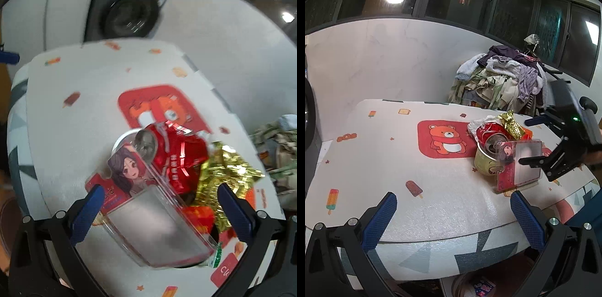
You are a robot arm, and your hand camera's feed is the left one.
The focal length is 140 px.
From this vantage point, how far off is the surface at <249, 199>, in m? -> Close to 0.216m.
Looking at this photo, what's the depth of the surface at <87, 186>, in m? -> The surface at <87, 186> sits about 0.175m away.
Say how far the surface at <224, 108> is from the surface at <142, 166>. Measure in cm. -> 38.5cm
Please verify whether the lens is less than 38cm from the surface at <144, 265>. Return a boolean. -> true
